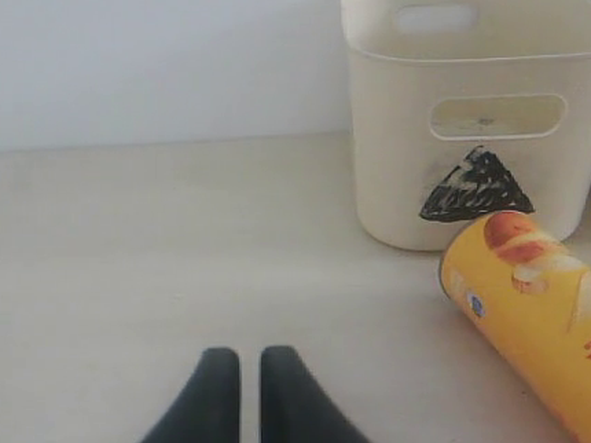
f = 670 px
**Question:** what move, relative to the hand itself, reaches the triangle bin at (488, 76)
**Answer:** Roughly 13.6 cm to the right, 2.2 cm up and 30.4 cm forward.

**Question:** How far must I translate sideways so my jaws align with the yellow canister at (584, 351)?
**Answer:** Probably 14.8 cm to the right.

**Question:** How far does the hand need to go straight ahead to be even with the yellow canister at (584, 351)?
**Answer:** About 16.9 cm along the axis.

